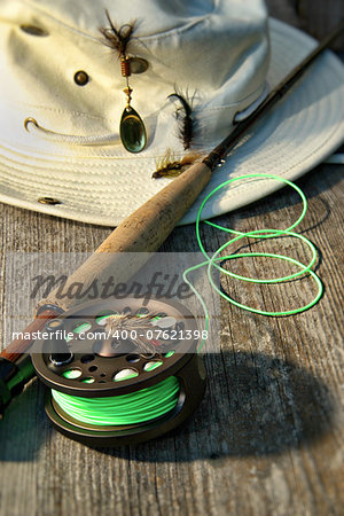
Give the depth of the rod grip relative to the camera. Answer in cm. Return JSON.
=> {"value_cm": 58.5}
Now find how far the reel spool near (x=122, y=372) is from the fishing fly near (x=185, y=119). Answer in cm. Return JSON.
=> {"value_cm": 24.7}
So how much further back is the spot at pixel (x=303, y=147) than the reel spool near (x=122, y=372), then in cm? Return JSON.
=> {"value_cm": 21.9}
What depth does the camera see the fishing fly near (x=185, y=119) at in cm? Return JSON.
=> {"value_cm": 67.3}
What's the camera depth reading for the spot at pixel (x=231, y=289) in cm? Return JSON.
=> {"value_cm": 59.0}
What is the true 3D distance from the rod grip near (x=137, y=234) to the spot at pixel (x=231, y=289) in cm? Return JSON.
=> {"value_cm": 6.6}
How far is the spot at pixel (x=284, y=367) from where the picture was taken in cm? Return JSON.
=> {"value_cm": 53.4}
